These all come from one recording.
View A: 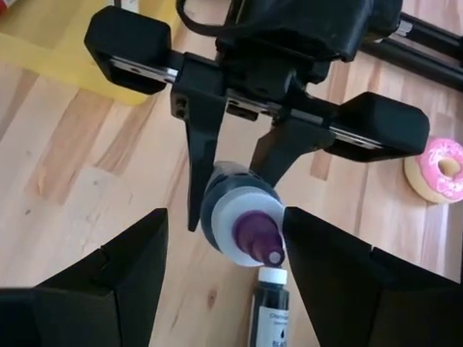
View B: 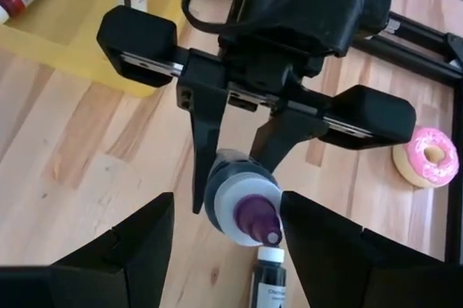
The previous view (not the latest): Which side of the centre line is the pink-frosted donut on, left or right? right
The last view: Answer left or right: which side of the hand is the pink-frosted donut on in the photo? right
